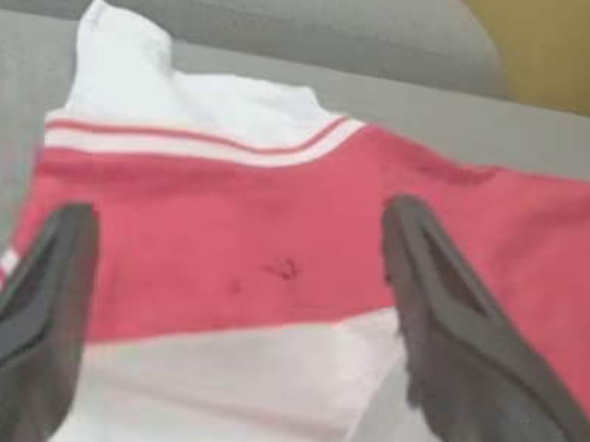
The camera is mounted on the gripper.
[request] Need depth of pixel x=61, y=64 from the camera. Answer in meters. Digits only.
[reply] 0.325
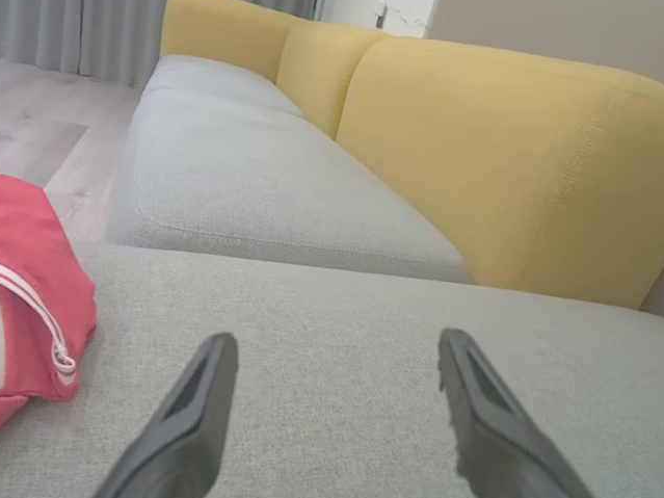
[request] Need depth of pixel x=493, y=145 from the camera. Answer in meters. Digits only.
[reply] 0.913
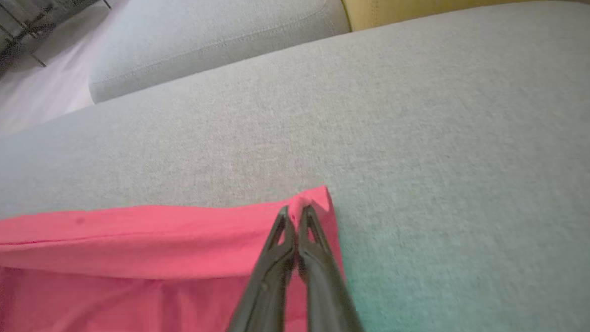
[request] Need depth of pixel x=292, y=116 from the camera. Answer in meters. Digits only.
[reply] 0.230
